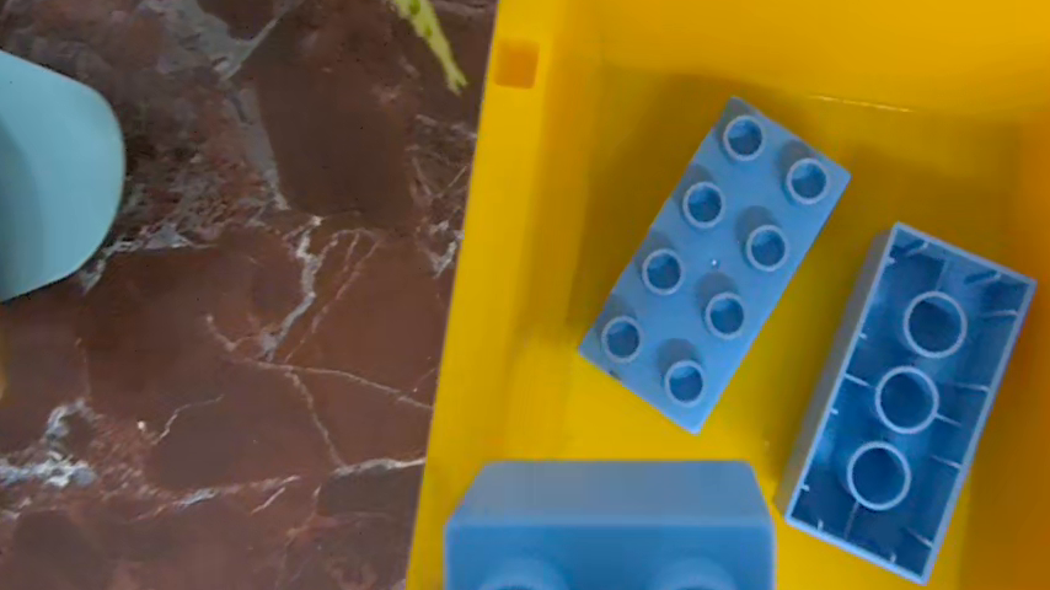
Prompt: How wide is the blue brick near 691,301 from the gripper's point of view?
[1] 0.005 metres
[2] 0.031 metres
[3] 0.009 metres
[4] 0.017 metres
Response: [2]

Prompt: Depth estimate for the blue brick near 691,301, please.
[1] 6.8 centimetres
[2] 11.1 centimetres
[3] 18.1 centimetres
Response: [3]

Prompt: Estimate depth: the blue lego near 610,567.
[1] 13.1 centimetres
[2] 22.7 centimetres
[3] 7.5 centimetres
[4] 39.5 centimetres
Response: [3]

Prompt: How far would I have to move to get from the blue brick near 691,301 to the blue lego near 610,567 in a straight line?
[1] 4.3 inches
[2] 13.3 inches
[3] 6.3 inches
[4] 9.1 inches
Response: [1]

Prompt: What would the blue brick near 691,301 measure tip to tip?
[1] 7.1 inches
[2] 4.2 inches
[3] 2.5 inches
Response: [3]

